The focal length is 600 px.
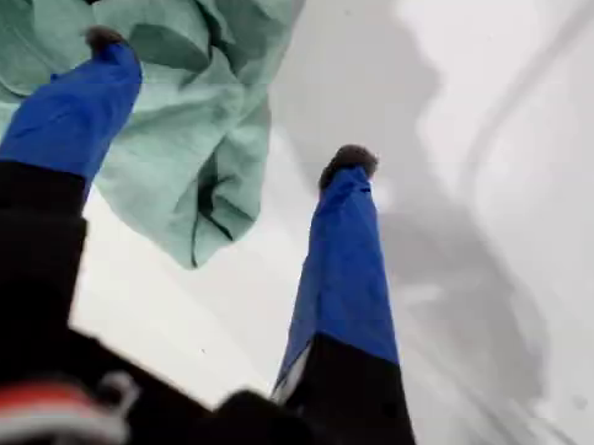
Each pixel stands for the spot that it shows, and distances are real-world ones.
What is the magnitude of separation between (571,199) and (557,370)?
0.265 ft

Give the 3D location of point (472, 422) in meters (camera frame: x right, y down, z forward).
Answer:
(0.085, 0.096, 0.292)

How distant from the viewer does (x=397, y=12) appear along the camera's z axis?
225 millimetres

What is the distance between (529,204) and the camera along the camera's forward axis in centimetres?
23.5

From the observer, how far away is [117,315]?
1.213 ft

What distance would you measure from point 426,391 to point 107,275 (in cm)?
19.1

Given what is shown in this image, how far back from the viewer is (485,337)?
27.0 cm

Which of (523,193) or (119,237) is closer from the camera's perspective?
(523,193)

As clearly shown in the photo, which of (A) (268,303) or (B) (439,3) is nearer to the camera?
(B) (439,3)

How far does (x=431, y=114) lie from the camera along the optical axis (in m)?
0.24

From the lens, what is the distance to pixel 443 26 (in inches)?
8.67

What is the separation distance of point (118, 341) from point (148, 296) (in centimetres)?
4.8

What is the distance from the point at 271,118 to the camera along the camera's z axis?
0.27 meters

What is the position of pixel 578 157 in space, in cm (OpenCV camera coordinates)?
(10.5, -2.4, 22.0)

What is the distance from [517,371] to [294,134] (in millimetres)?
146

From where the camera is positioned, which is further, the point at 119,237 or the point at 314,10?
the point at 119,237

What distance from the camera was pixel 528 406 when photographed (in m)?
0.28

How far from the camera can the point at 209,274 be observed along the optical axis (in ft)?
1.06

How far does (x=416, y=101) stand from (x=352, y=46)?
0.111 ft

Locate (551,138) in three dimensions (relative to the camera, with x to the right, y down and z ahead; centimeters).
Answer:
(9.5, -3.1, 22.1)

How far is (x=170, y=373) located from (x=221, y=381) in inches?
1.42
